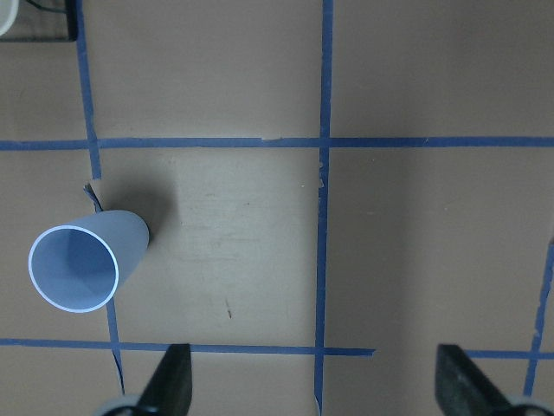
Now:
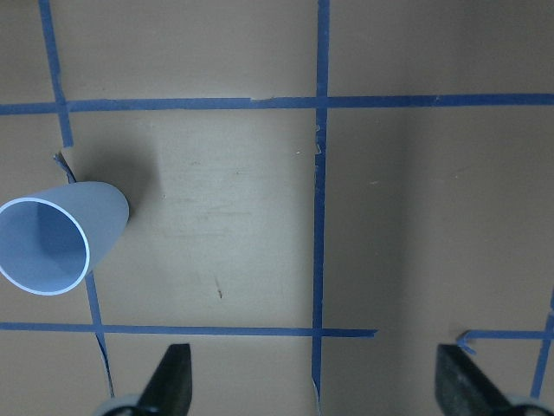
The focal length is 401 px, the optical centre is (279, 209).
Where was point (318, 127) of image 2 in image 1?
[322, 164]
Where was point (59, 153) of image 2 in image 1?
[88, 184]
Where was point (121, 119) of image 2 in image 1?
[146, 155]
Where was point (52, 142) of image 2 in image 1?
[82, 175]
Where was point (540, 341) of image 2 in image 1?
[527, 360]
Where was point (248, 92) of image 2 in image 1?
[259, 133]
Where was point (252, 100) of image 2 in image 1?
[262, 139]
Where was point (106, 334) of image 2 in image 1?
[122, 351]
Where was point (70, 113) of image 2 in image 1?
[100, 150]
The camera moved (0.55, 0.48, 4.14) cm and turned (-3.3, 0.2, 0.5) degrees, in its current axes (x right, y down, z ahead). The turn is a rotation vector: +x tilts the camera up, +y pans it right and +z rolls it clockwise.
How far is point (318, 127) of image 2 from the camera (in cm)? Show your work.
In image 1: (322, 164)
Lens distortion: small
With the camera's turn undone = (322, 164) rotated by (3.3, -0.2, -0.5) degrees = (320, 140)
Shift in y = 140 − 127 = 13 px
Pixels from centre = 140 − 209 = -69 px
Depth = (focal length × move down − pixels from centre × move ahead) ÷ shift = (401 × 0.48 − (-69) × 4.14) ÷ 13 = (192.48 − (-285.66)) ÷ 13 = 478.14 ÷ 13 = 36.8 cm
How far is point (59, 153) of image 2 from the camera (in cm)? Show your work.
In image 1: (88, 184)
Lens distortion: small
With the camera's turn undone = (88, 184) rotated by (3.3, -0.2, -0.5) degrees = (85, 162)
Shift in x = 85 − 59 = 26 px
Pixels from centre = 85 − 279 = -194 px
Depth = (focal length × move right − pixels from centre × move ahead) ÷ shift = (401 × 0.55 − (-194) × 4.14) ÷ 26 = (220.55 − (-803.16)) ÷ 26 = 1023.71 ÷ 26 = 39.4 cm
